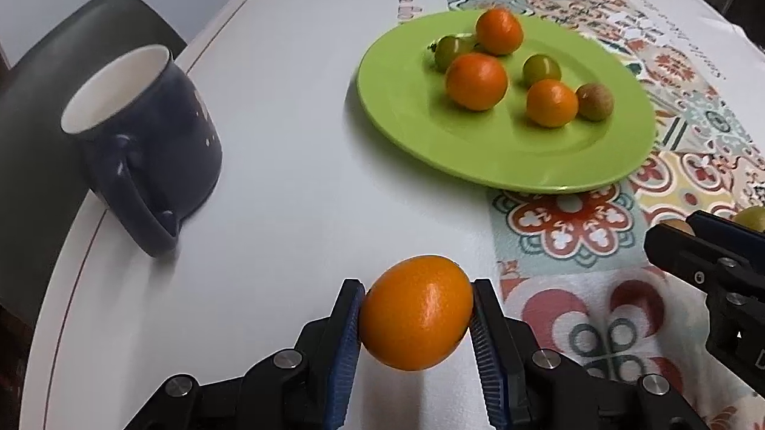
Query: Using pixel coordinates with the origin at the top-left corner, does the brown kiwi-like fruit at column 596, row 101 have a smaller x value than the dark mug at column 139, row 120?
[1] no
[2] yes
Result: [1]
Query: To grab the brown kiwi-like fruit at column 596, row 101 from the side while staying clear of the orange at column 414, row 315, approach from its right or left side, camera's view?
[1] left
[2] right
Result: [2]
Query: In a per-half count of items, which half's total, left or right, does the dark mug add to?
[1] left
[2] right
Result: [1]
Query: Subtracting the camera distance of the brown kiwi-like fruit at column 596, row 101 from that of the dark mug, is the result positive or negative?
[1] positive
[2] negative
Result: [2]
